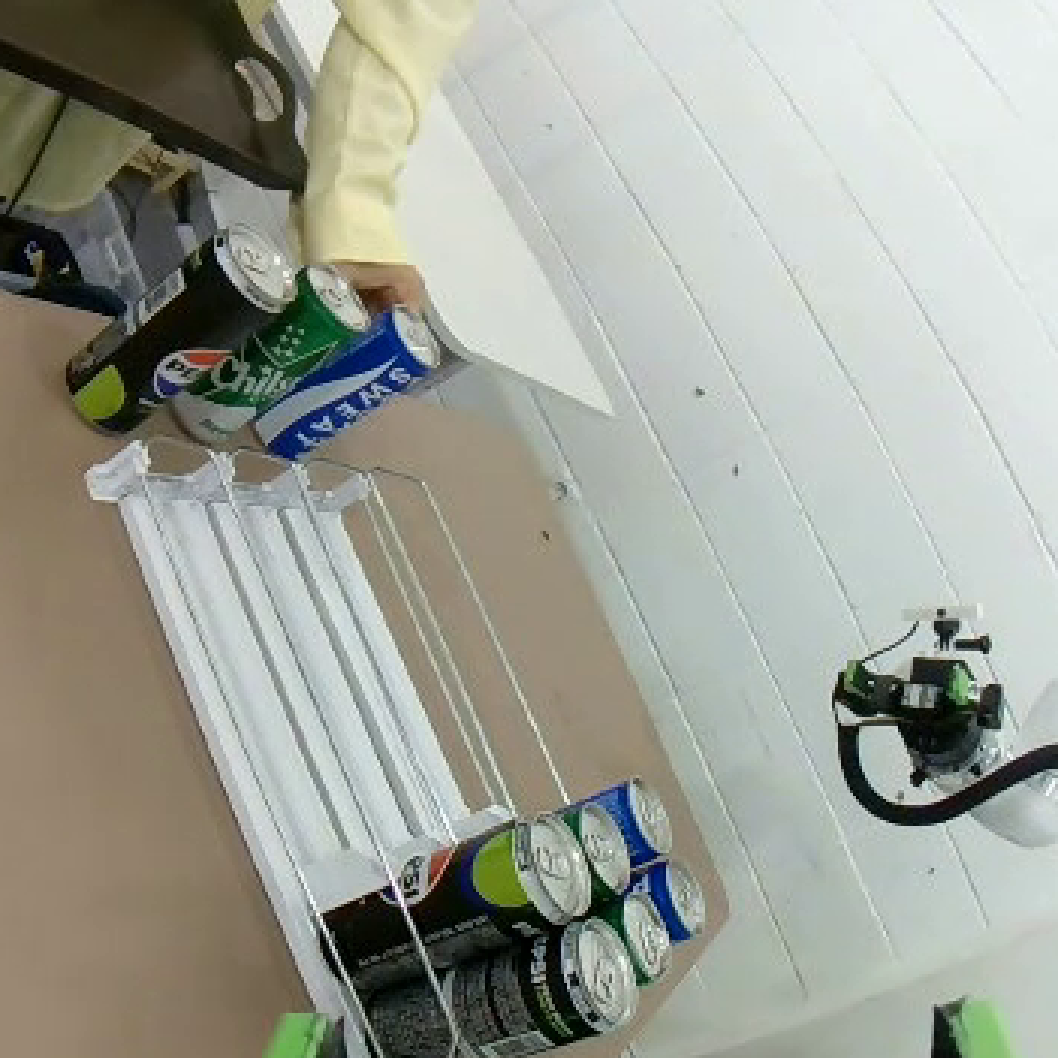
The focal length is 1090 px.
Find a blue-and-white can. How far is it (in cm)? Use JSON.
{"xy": [396, 357], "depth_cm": 68.2}
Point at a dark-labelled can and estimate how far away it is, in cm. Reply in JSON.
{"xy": [550, 993], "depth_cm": 49.1}
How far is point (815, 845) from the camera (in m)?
1.934
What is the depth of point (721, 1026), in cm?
205.6
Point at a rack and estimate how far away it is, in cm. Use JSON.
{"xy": [260, 553], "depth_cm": 66.6}
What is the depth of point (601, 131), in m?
2.015
